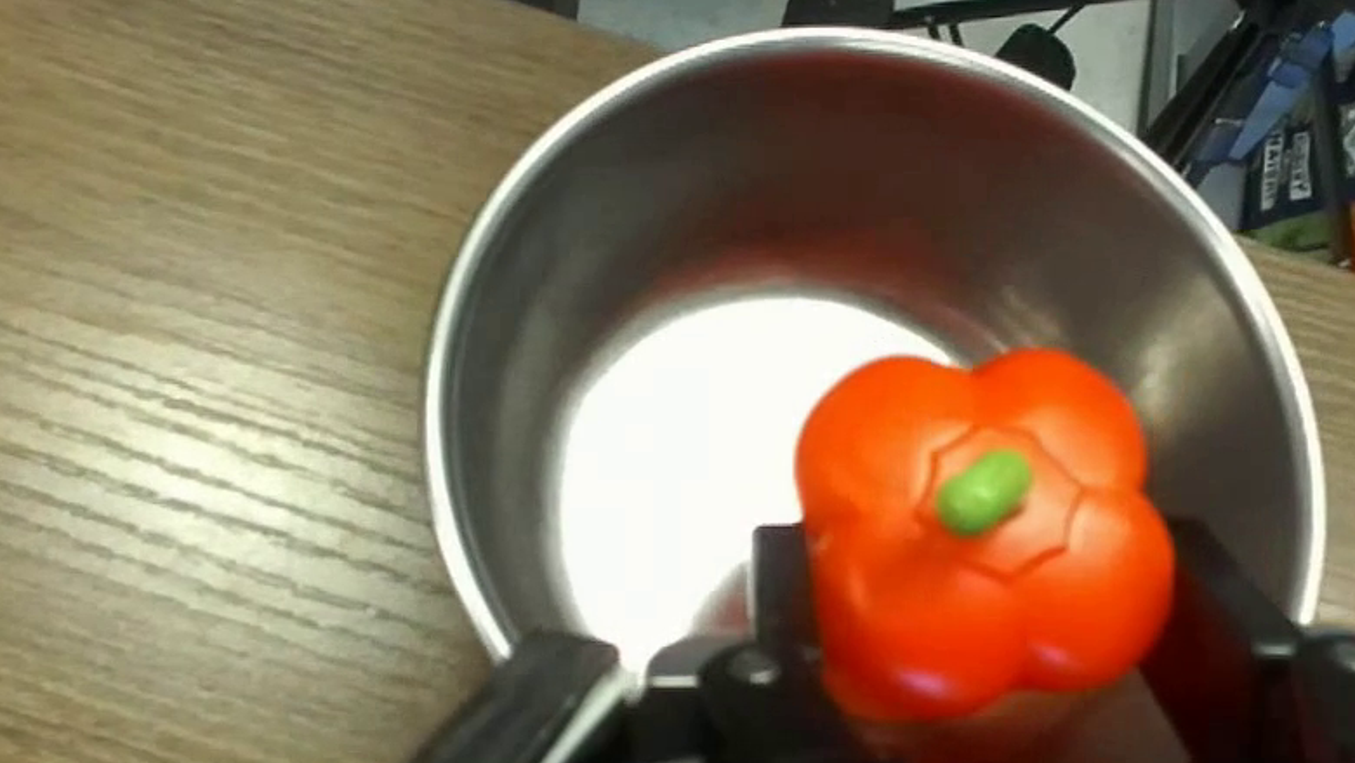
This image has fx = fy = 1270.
How far should the jaws open to grab the pepper?
(A) 0.022m (B) 0.043m
Answer: (B)
So how far away from us is the pepper in this picture?
(A) 0.148m (B) 0.250m (C) 0.421m (D) 0.088m
Answer: (A)
What's the depth of the bowl in this frame?
(A) 0.317m (B) 0.204m
Answer: (B)
